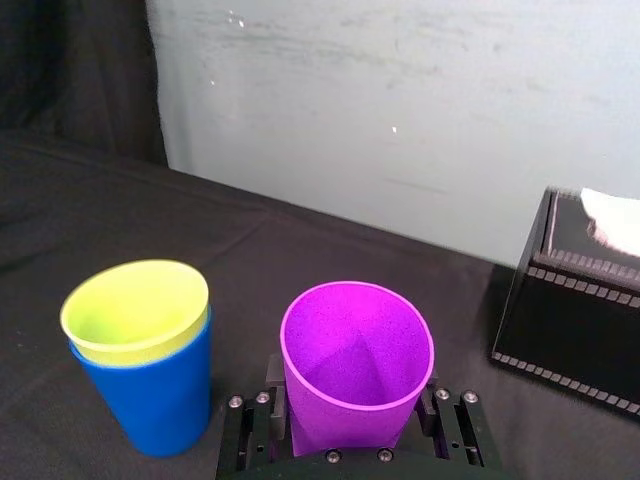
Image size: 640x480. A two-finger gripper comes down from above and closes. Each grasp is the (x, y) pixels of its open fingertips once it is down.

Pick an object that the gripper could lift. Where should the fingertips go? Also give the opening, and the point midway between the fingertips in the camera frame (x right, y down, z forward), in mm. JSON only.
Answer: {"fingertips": [[53, 373], [231, 318]], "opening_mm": 85, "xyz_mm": [-88, 50, 199]}

